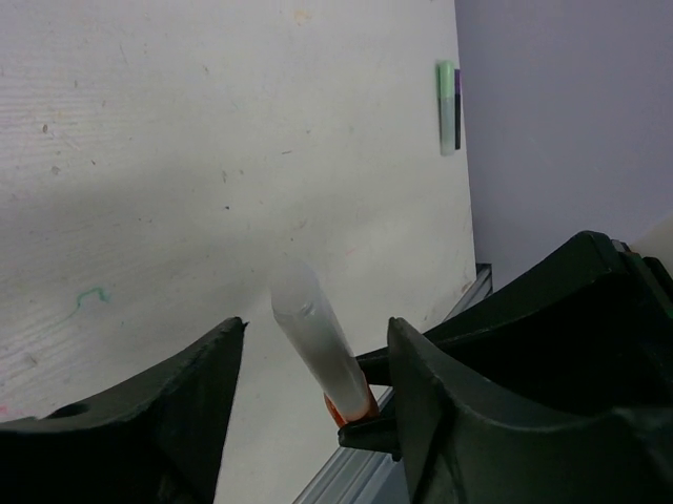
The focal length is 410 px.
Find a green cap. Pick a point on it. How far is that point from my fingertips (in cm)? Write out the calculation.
Where the fingertips would meet: at (320, 323), depth ≈ 14.8 cm
Green cap: at (445, 68), depth ≈ 51.9 cm
Ahead = object depth - fingertip depth = 51.9 - 14.8 = 37.1 cm
Right of the fingertips ≈ 13.8 cm
Down from the fingertips ≈ -26.2 cm
Straight-line distance = sqrt(ahead^2 + right^2 + down^2) = sqrt(37.1^2 + 13.8^2 + (-26.2)^2) = 47.5 cm
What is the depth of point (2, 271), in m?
0.175
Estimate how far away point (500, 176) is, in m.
0.666
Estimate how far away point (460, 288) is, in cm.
63.2
